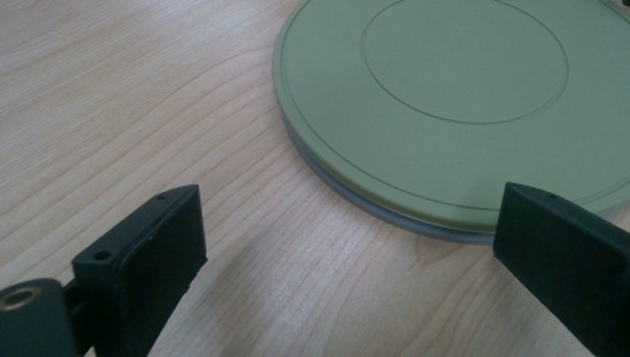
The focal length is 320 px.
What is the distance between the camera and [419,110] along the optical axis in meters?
0.12

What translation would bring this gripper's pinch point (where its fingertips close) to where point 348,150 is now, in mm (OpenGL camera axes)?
(2, 17, -1)

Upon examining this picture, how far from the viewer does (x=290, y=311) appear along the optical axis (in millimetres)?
103

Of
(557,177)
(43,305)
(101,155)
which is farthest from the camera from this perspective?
(101,155)

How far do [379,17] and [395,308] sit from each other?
11.9 centimetres

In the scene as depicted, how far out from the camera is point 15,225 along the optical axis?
0.12 m

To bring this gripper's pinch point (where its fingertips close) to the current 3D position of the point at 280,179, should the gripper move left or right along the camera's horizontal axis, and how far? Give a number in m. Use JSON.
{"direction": "left", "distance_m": 0.023}

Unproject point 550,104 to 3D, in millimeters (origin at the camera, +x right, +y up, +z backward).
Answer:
(77, 24, -105)

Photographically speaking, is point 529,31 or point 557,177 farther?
point 529,31

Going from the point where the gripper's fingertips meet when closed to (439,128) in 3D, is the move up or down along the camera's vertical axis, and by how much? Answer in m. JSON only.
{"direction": "up", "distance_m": 0.025}

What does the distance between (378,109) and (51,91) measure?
0.16 meters

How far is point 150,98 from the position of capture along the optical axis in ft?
0.50

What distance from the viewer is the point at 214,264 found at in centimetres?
11.1

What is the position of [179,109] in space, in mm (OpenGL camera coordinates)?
(-63, 32, -148)

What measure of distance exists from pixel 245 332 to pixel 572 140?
0.385ft

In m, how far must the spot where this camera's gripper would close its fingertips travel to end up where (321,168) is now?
0.02

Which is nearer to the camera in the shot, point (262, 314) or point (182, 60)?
point (262, 314)

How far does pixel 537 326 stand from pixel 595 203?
4.0 centimetres

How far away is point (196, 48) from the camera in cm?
16.9

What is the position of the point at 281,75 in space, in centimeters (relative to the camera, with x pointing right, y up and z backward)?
(-1.4, 4.2, -13.1)

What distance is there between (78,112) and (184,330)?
11.7cm

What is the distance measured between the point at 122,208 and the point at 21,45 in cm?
13.5

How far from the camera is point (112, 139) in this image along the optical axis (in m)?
0.14

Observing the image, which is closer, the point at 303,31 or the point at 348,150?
the point at 348,150

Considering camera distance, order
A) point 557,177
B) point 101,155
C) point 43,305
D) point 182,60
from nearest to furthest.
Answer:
point 43,305
point 557,177
point 101,155
point 182,60

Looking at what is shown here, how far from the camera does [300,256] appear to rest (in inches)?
4.38

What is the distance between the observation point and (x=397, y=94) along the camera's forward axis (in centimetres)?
12.5
